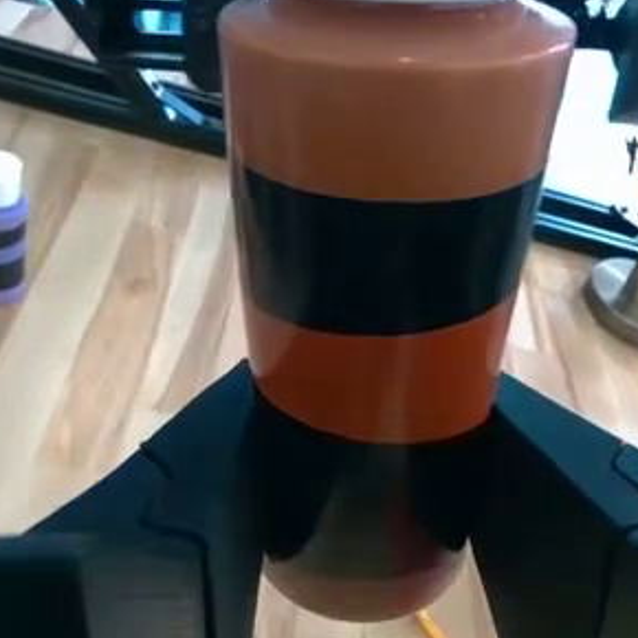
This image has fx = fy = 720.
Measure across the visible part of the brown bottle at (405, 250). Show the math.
Real span ≈ 3.0 cm
Endpoints: (240, 250), (524, 250)
Span in the image = 524 - 240 = 284 px
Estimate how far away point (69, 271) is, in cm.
49.3
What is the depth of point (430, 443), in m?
0.080
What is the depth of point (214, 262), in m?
0.542
